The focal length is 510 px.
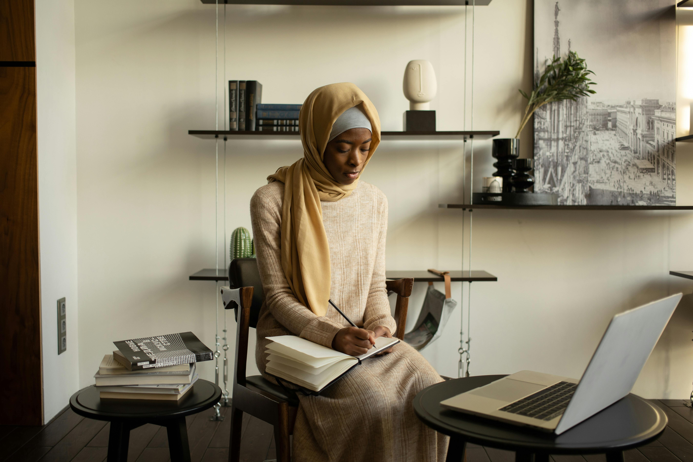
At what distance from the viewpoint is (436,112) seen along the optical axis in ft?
8.58

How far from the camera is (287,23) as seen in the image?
2.58 m

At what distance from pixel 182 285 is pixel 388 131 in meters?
1.30

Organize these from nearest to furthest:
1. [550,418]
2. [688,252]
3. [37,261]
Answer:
[550,418]
[37,261]
[688,252]

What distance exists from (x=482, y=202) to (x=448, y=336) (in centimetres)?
74

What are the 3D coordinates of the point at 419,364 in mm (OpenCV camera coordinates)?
(195, 359, 1378)

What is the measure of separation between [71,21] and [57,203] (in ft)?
3.00

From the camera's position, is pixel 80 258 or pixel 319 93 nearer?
pixel 319 93

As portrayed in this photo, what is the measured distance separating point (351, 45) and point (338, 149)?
1.18 m

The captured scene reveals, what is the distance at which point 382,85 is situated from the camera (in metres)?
2.59

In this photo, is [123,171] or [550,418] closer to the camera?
[550,418]

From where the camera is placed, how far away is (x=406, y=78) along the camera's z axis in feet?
7.97

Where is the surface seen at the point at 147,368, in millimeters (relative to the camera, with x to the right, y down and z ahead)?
(-495, 343, 1276)

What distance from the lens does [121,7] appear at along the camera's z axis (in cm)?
255

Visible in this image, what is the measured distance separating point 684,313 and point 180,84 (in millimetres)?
2829

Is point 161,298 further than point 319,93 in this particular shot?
Yes

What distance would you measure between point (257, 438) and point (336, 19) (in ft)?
6.61

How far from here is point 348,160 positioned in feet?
5.32

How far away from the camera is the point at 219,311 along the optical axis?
8.64 ft

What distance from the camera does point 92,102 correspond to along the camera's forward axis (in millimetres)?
2566

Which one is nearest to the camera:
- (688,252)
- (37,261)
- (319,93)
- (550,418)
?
(550,418)

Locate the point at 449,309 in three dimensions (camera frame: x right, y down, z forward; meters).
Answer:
(0.47, 0.36, 2.36)

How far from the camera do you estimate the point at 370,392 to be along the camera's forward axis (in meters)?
1.23
